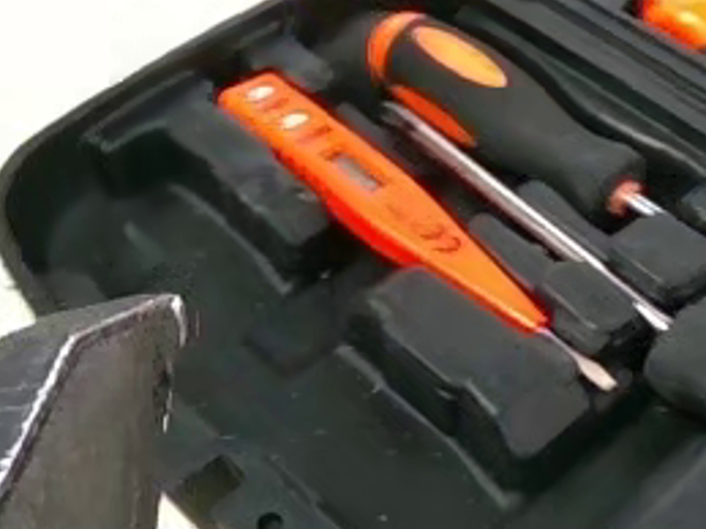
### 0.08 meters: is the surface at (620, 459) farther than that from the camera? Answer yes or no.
Yes

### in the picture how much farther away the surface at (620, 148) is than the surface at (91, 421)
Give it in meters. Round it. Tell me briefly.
My estimate is 0.17 meters.

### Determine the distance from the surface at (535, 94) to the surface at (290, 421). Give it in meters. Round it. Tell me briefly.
Estimated: 0.10 meters.

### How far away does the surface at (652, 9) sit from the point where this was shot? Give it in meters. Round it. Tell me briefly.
Roughly 0.27 meters from the viewpoint.

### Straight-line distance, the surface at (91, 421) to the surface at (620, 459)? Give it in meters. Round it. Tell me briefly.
roughly 0.15 meters

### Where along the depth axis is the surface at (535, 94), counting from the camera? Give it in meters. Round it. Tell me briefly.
That's 0.26 meters.

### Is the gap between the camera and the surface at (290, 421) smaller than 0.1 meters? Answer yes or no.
No

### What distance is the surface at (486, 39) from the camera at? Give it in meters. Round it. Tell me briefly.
Somewhere near 0.28 meters.

